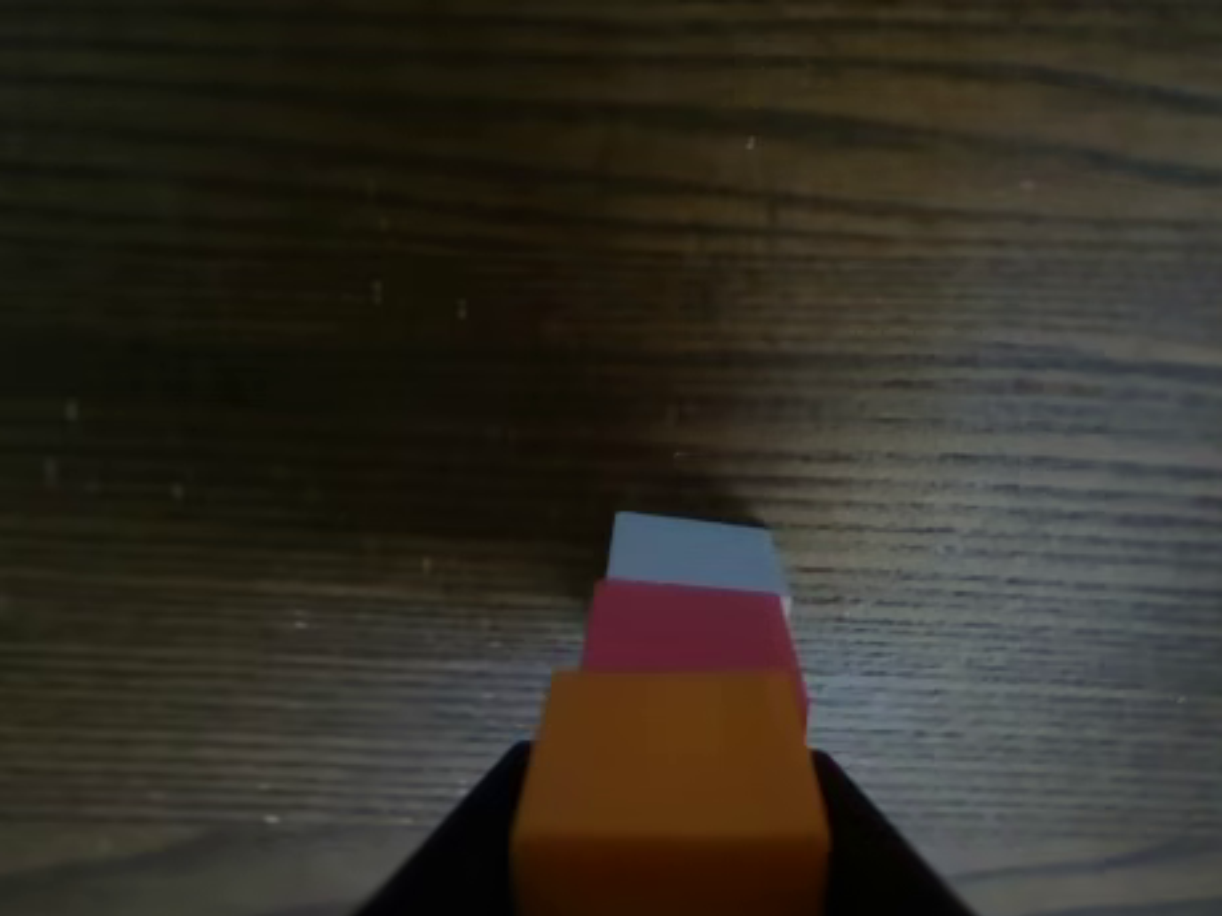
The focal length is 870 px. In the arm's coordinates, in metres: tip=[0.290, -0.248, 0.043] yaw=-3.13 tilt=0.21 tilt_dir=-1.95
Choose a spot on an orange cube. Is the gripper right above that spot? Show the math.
Orange cube: at (666, 818)
Where the gripper would land: (662, 800)
Error right in the picture ≈ 0.000 m
Error up in the picture ≈ 0.012 m, after correcting for the viewing angle (in raw pixels, the point is below the landing spot)
Picture right, in the arm's axes = (cos(yaw), sin(yaw)) = (cos(-3.13), sin(-3.13)) = (-1.000, -0.012)
Picture up, in the arm's axes = (-sin(yaw), cos(yaw)) = (0.012, -1.000)
Move = error right × picture right + error up × picture up = 0.000 × (-1.000, -0.012) + 0.012 × (0.012, -1.000) = (0.000, -0.012) m
Target = tip + move = (0.290, -0.248) + (0.000, -0.012) = (0.290, -0.260) m
Distance to move = √(0.000² + (-0.012)²) = 0.012 m
Lined up (within 0.02 m)? 0.012 < 0.02, so yes
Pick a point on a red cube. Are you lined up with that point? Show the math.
Red cube: at (693, 632)
Where the gripper would land: (662, 800)
Error right in the picture ≈ 0.004 m
Error up in the picture ≈ 0.013 m
Picture right, in the arm's axes = (cos(yaw), sin(yaw)) = (cos(-3.13), sin(-3.13)) = (-1.000, -0.012)
Picture up, in the arm's axes = (-sin(yaw), cos(yaw)) = (0.012, -1.000)
Move = error right × picture right + error up × picture up = 0.004 × (-1.000, -0.012) + 0.013 × (0.012, -1.000) = (-0.004, -0.013) m
Target = tip + move = (0.290, -0.248) + (-0.004, -0.013) = (0.286, -0.261) m
Distance to move = √((-0.004)² + (-0.013)²) = 0.014 m
Lined up (within 0.02 m)? 0.014 < 0.02, so yes
